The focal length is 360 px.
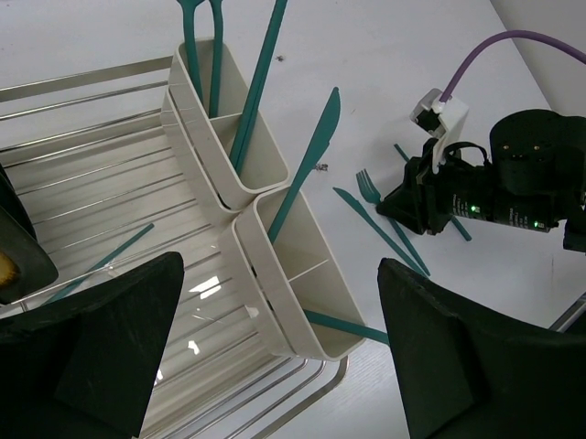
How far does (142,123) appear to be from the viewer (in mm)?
399

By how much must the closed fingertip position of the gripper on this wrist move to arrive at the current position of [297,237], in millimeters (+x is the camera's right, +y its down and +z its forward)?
(9, -5, 141)

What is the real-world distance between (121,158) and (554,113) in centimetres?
41.4

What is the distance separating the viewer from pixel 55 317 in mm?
79

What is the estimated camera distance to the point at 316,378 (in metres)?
0.423

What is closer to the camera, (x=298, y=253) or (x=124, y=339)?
(x=124, y=339)

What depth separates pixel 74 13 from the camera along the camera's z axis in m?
0.423

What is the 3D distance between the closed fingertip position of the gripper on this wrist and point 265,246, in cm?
10.1

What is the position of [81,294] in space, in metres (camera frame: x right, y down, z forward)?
(-0.058, 0.020, 0.097)

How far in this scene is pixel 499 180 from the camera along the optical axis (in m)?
0.344

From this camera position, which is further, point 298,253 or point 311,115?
point 311,115

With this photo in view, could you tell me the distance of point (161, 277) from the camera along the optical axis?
0.128 m

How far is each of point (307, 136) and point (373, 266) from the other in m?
0.199

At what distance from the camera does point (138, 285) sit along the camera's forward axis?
109 millimetres

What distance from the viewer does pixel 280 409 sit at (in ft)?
1.313

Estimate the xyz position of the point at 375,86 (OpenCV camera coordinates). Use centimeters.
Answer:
(13.0, -21.5, 56.4)

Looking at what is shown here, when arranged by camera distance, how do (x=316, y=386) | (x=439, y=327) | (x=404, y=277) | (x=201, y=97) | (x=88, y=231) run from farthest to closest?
1. (x=316, y=386)
2. (x=88, y=231)
3. (x=201, y=97)
4. (x=404, y=277)
5. (x=439, y=327)

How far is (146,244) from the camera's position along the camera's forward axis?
374mm

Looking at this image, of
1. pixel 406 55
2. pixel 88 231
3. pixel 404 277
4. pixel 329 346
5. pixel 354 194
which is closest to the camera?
pixel 404 277

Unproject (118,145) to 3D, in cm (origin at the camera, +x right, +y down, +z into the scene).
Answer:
(-18.7, -8.3, 38.4)

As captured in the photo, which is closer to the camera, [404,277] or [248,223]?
[404,277]

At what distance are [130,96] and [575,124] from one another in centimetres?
44.7

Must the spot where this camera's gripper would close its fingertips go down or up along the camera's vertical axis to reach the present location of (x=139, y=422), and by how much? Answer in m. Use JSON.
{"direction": "down", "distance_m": 0.046}

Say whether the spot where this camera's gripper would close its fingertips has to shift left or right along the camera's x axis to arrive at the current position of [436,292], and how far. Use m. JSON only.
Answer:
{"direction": "right", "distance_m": 0.047}

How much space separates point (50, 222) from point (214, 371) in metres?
0.220

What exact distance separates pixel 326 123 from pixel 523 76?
680 millimetres

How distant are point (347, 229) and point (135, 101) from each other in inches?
12.07
